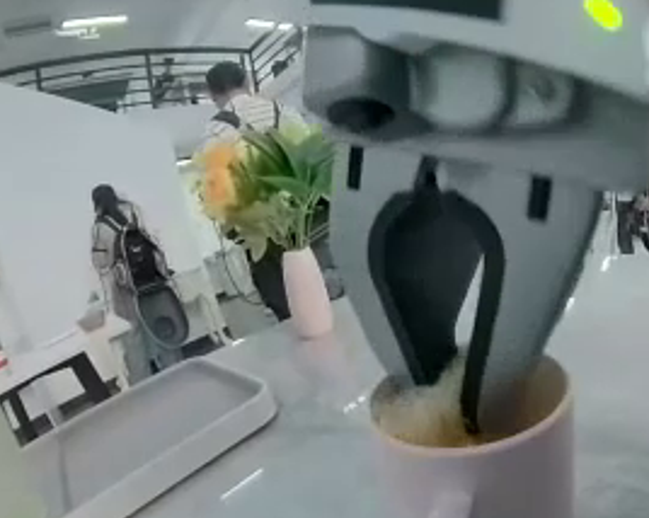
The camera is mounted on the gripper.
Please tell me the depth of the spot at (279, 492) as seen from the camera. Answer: 22.3 centimeters, roughly.
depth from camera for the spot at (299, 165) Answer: The spot at (299, 165) sits about 47.0 centimeters away.
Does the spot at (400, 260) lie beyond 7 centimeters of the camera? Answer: Yes
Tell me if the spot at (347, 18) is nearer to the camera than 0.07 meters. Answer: No
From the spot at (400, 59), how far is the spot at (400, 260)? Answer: About 7.2 centimeters.
